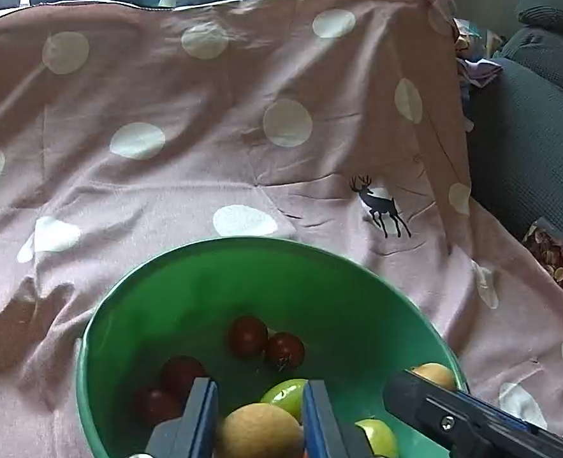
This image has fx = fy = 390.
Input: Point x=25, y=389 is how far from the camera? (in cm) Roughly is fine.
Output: 19 cm.
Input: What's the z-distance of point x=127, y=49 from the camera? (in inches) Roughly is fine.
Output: 19 in.
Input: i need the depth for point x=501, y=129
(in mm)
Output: 625 mm.
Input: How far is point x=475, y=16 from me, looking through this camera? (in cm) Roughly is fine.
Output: 97 cm.
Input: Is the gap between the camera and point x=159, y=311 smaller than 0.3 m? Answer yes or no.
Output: Yes.
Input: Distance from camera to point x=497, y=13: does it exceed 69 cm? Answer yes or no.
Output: Yes.
